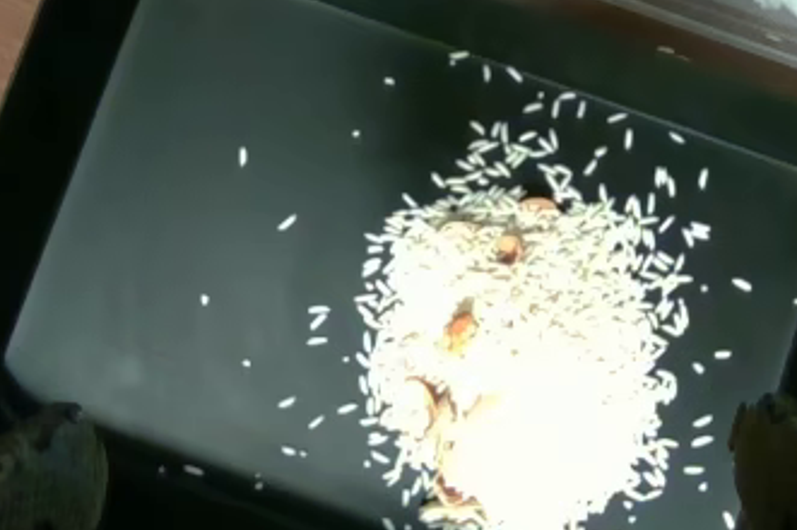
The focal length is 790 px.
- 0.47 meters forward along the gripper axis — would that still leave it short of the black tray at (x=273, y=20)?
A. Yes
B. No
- B.
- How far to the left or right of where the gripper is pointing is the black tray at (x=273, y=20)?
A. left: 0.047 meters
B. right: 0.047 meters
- A.
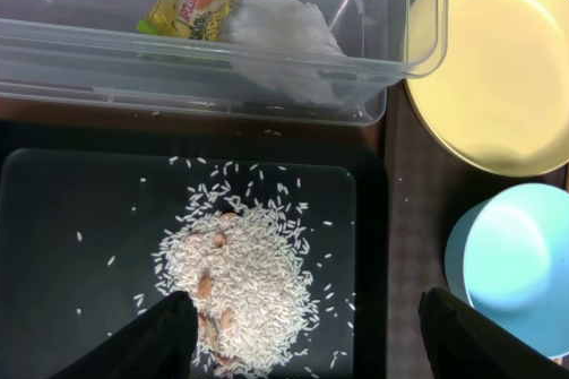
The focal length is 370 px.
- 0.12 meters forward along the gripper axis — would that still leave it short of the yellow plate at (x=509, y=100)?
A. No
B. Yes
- B.
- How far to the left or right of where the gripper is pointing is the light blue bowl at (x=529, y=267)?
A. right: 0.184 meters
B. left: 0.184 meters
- A.
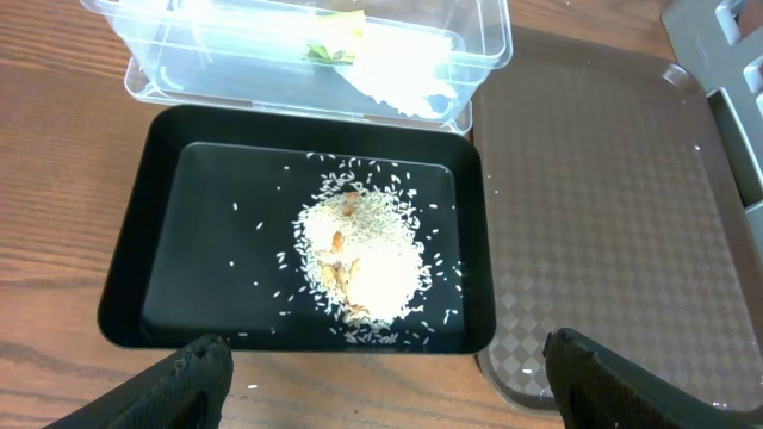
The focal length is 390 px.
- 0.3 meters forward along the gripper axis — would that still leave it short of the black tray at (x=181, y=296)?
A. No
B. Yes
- A.
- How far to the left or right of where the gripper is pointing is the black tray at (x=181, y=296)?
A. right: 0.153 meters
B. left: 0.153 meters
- B.
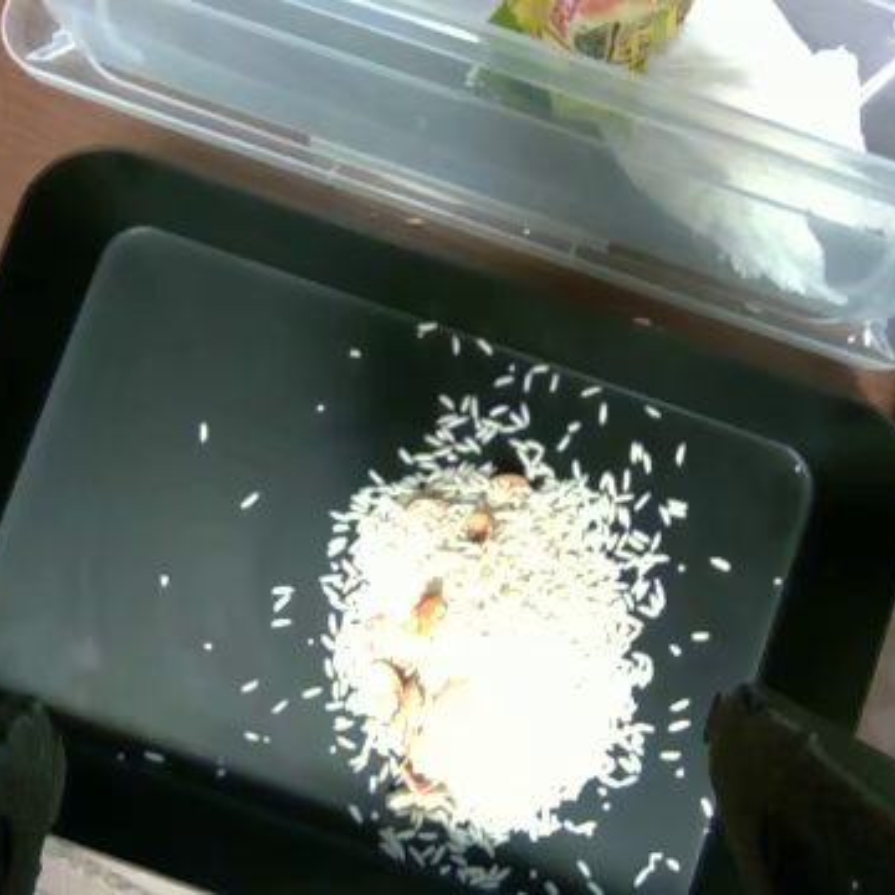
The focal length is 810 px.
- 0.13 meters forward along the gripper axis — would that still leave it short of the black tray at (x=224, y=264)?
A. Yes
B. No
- A.
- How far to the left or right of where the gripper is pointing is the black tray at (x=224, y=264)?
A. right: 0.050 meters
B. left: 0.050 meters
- B.
